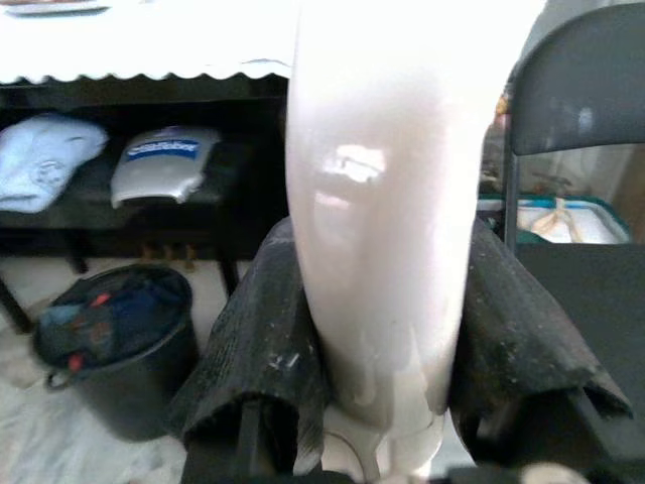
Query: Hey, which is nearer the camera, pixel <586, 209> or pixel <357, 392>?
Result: Comparing pixel <586, 209> and pixel <357, 392>, the smaller distance from the camera belongs to pixel <357, 392>.
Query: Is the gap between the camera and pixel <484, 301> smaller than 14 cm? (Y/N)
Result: Y
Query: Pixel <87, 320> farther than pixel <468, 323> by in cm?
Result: The depth gap between pixel <468, 323> and the farther pixel <87, 320> is 68.5 cm.
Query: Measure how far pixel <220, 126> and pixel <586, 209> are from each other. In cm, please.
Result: Measured point to point, pixel <220, 126> and pixel <586, 209> are 85.4 cm apart.
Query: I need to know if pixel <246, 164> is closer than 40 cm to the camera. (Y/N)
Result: N
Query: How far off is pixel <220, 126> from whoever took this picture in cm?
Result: The distance from the camera to pixel <220, 126> is 86.4 cm.
